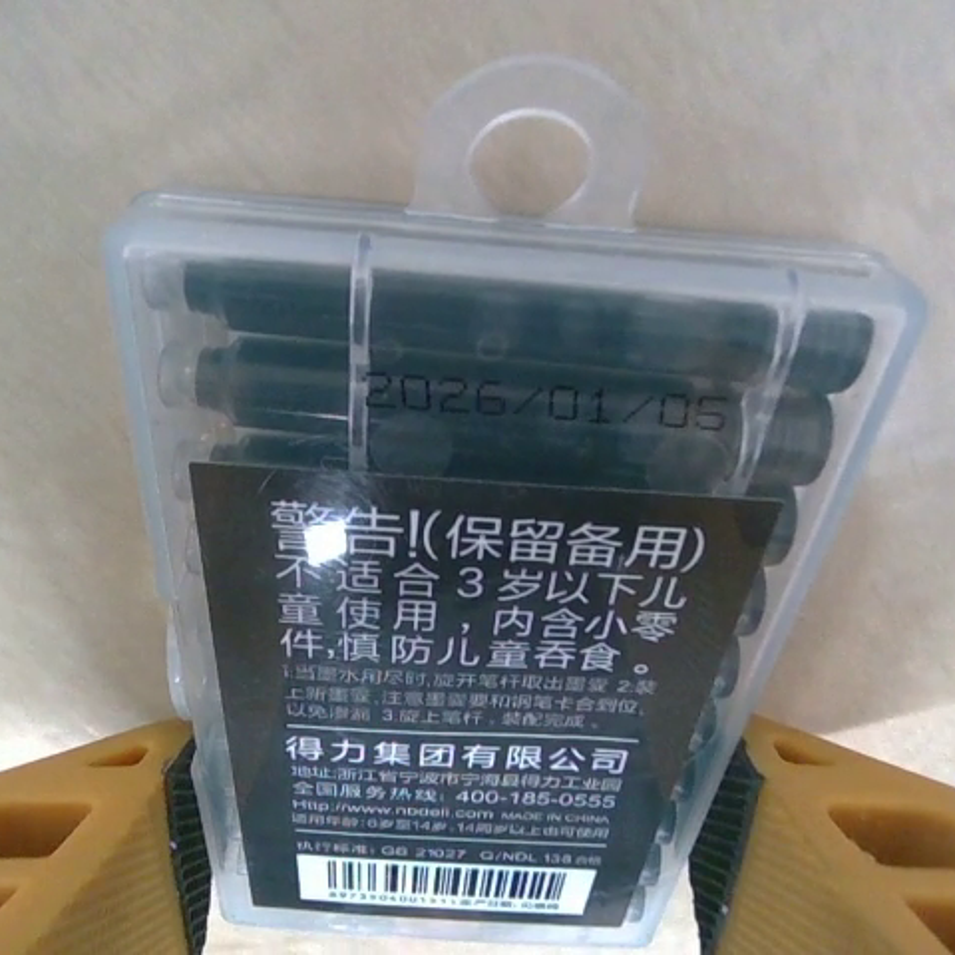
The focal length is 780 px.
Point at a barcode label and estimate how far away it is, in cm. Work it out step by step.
Position in the image: (329, 880)
Edge pixels: (300, 878), (588, 893)
Span in the image = √((588 − 300)² + (893 − 878)²) = 288 px
Physical span ≈ 3.1 cm
Depth = focal length × physical span ÷ span in the image = 780 × 3.1 ÷ 288 = 8.4 cm
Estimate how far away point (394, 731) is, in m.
0.071
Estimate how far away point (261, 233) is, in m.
0.052
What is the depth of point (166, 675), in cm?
8.4
